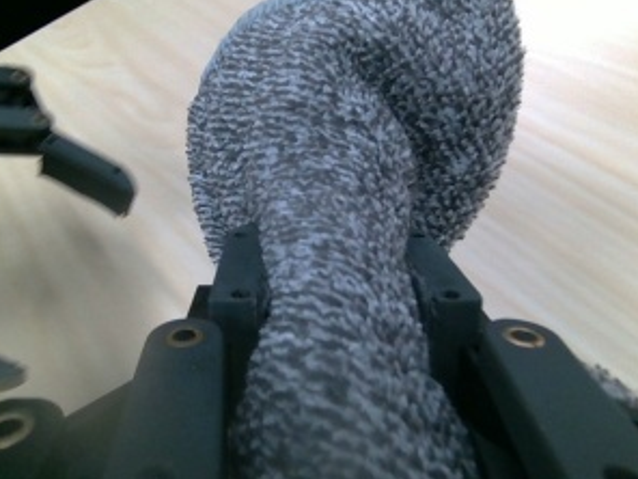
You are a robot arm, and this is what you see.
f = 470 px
(1) Which one is deeper in the image, the spot at (x=268, y=72) or the spot at (x=470, y=421)?
Solution: It would be the spot at (x=268, y=72).
(2) What's the camera depth reading for the spot at (x=537, y=52)? I need it in meters.
Solution: 0.264 meters from the camera.
(3) Depth reading at the spot at (x=473, y=307)? I need it in meters.
Solution: The depth is 0.075 meters.
(4) What's the camera's distance to the spot at (x=307, y=26)? I need it in meters.
Solution: It's roughly 0.093 meters from the lens.
